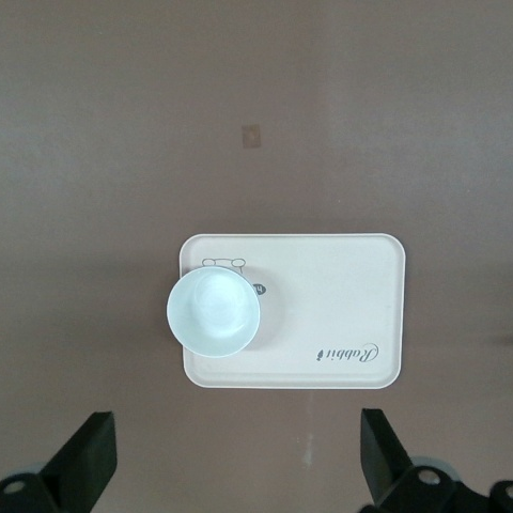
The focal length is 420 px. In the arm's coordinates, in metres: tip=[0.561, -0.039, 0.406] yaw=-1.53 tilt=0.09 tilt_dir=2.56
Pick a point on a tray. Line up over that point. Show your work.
Tray: pixel (330, 289)
Spot straight below the gripper: (274, 258)
Error right in the picture ≈ 0.077 m
Error up in the picture ≈ -0.044 m
Picture right, in the arm's axes = (cos(yaw), sin(yaw)) = (cos(-1.53), sin(-1.53)) = (0.041, -0.999)
Picture up, in the arm's axes = (-sin(yaw), cos(yaw)) = (0.999, 0.041)
Move = error right · picture right + error up · picture up = 0.077 · (0.041, -0.999) + (-0.044) · (0.999, 0.041) = (-0.041, -0.079) m
New position = tip + move = (0.561, -0.039) + (-0.041, -0.079) = (0.520, -0.118) m
Distance to move = √((-0.041)² + (-0.079)²) = 0.089 m
Lined up to begin with (within 0.02 m)? 0.089 ≥ 0.02, so no
